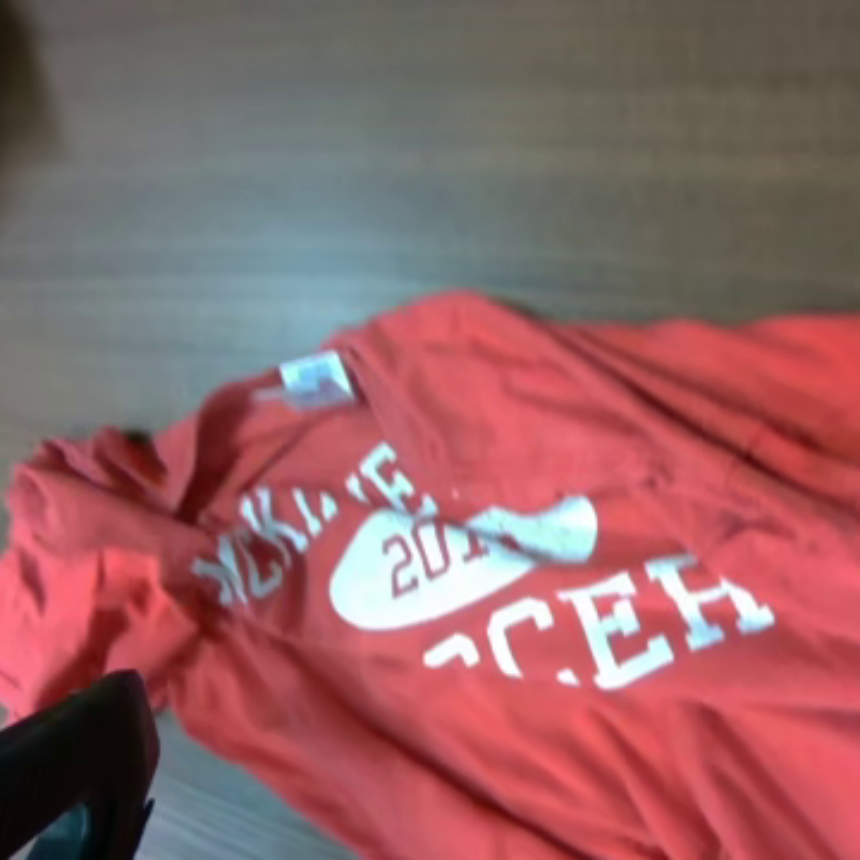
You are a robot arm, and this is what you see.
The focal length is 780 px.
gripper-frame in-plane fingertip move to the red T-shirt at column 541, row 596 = 2 mm to the left / 132 mm down.
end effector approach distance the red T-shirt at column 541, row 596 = 200 mm.
